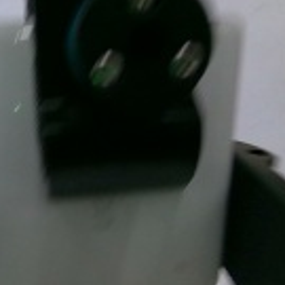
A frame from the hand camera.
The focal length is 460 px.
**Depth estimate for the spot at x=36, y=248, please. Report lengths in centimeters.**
11.6 cm or so.

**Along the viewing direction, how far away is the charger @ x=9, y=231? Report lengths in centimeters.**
The camera is 11.5 cm from the charger @ x=9, y=231.

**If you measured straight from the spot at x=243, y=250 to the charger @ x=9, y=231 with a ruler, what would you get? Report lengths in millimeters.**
The distance is about 56 mm.

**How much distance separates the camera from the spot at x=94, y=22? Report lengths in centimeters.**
Somewhere near 8.1 cm.

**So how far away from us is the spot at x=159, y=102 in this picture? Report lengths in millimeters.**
Close to 88 mm.

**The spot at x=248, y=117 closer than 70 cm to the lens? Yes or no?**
yes

